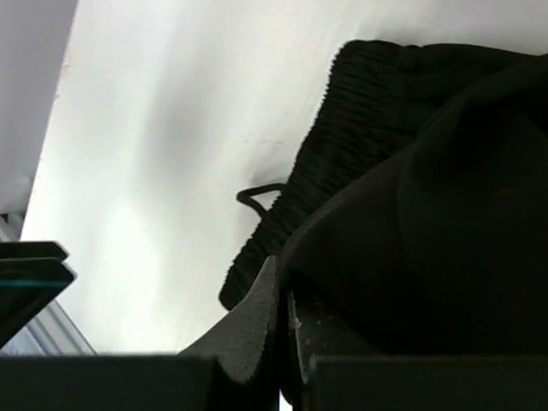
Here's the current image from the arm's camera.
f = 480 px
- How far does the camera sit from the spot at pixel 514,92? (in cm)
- 17.9 centimeters
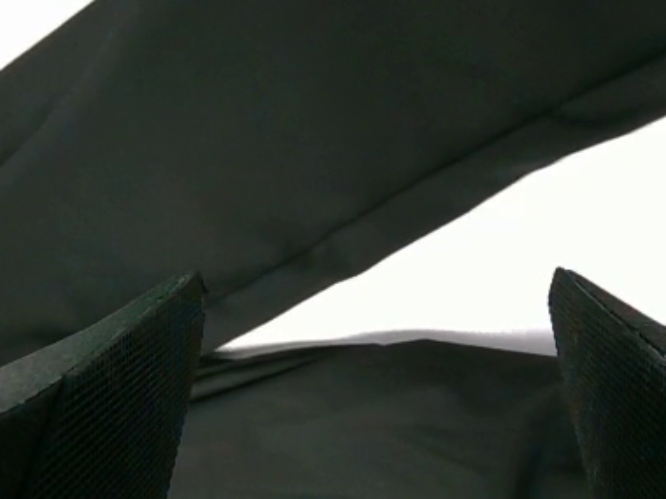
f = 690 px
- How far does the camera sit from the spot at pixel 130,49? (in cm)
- 33.5 centimeters
